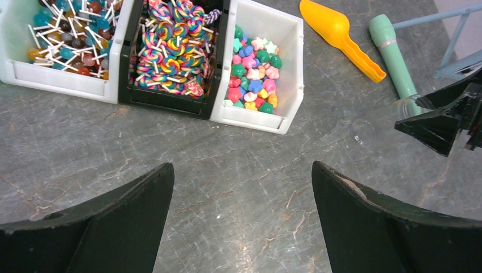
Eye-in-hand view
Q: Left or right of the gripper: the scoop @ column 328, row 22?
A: right
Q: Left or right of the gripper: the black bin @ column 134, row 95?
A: left
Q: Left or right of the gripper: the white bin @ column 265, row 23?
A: right
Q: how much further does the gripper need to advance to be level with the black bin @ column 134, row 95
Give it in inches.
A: ~6.3 inches
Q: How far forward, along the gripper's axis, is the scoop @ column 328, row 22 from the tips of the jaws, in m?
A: ~0.396 metres
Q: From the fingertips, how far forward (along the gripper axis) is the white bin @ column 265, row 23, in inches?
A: ~12.1 inches
